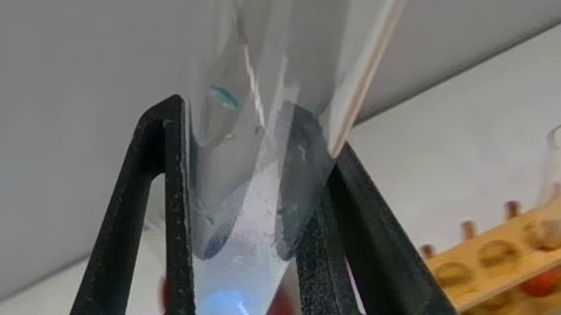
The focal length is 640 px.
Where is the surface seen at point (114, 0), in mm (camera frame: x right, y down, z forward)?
(-113, -107, 423)

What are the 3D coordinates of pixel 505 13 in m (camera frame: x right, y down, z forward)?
(0.186, -0.122, 0.571)

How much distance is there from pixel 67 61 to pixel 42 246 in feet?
0.695

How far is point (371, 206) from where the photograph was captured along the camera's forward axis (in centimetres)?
10.3

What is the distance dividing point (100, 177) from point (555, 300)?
352 mm

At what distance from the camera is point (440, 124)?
0.575 m

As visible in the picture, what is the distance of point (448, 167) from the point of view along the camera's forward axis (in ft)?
1.803

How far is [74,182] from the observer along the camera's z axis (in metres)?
0.532

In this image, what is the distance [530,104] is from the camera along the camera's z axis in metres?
0.561

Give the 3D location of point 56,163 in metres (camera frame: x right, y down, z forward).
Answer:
(-0.184, 0.005, 0.508)

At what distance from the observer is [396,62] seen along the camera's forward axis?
57.0cm

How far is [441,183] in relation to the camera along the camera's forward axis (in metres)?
0.543

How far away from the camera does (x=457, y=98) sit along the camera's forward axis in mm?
586

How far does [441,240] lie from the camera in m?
0.514
